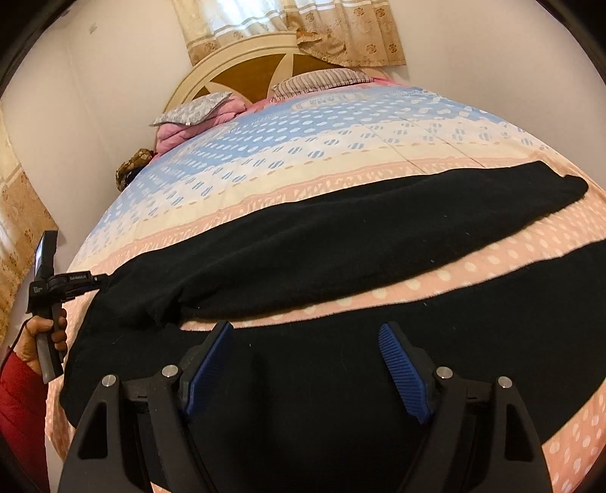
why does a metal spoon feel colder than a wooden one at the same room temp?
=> Metal conducts heat away from your hand faster than wood does.
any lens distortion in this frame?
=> yes, wide-angle fisheye look with dark corners
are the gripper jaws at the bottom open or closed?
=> open
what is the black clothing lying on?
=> It's lying on the bed, on top of the patterned bedspread.
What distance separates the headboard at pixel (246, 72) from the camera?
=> 119.2 cm
